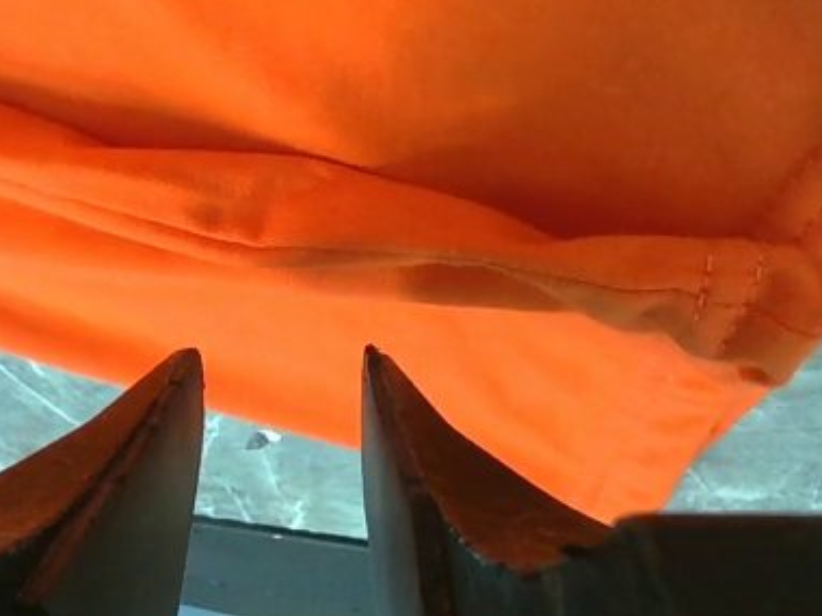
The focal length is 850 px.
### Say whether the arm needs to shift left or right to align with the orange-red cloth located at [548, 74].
right

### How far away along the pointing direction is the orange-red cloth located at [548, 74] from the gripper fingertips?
1.6 centimetres

